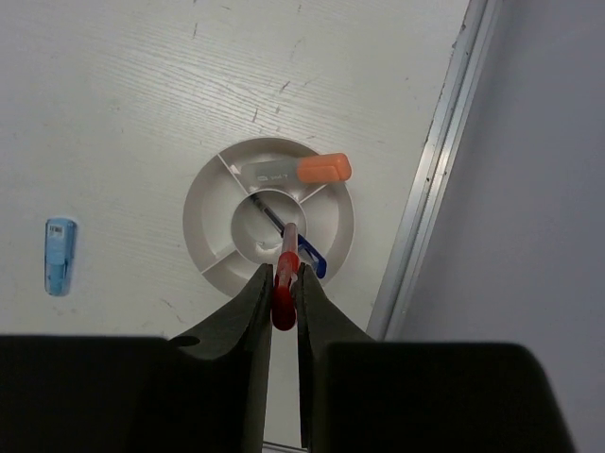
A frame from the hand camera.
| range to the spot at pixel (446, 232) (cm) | 42.7 |
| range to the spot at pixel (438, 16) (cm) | 39.3 |
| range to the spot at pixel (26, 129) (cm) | 38.0 |
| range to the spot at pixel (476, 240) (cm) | 37.1 |
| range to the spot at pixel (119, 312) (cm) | 41.3 |
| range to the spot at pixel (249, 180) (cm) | 34.2 |
